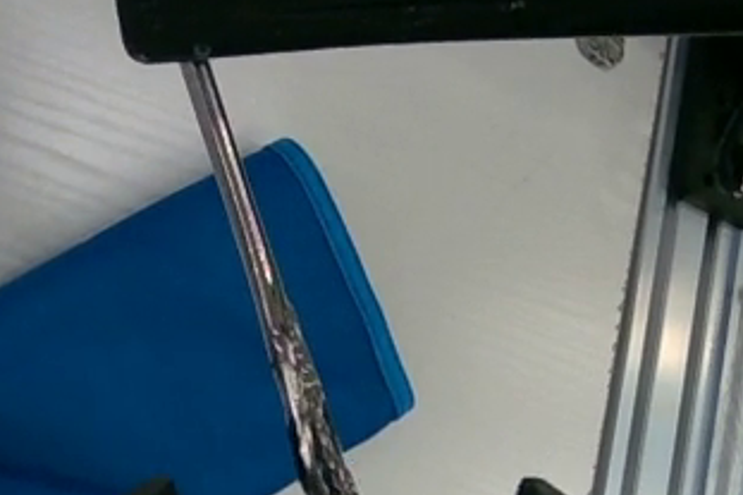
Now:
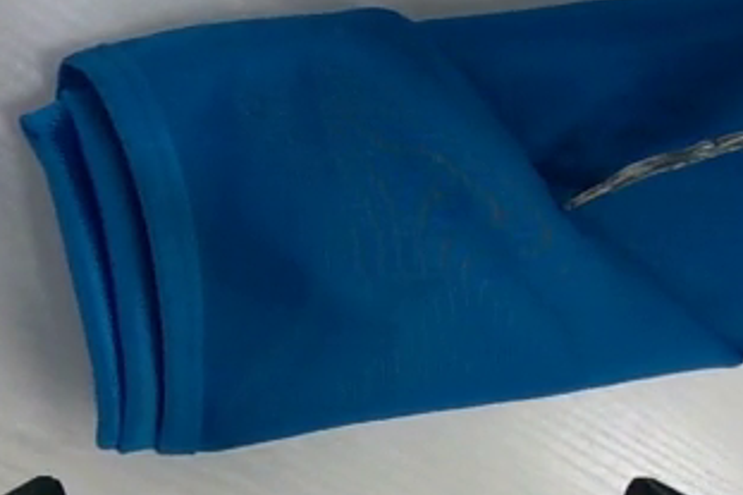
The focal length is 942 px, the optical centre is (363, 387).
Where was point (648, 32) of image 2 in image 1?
[25, 325]
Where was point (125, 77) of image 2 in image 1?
out of view
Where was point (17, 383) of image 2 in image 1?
out of view
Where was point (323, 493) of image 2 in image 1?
out of view
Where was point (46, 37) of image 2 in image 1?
out of view
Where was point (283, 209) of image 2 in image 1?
out of view
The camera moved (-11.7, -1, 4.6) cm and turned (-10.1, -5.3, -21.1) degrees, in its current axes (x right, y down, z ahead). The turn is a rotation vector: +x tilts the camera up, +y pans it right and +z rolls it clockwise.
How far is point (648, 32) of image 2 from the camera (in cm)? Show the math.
Same point in image 1: (25, 325)
Lens distortion: small
Without the rotation = (25, 325) rotated by (10.1, 5.3, 21.1) degrees = (183, 57)
Shift in x = 183 - 648 = -465 px
Pixels from centre = 183 - 363 = -180 px
Depth = (focal length * move right - pixels from centre * move ahead) / shift = (942 * (-11.7) - (-180) * 4.6) / (-465) = (-11021.4 - (-828)) / (-465) = -10193.4 / (-465) = 21.9 cm
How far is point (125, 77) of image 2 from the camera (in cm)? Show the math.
Same point in image 1: out of view, so can't triangulate
Estimated depth ≈ 16.8 cm
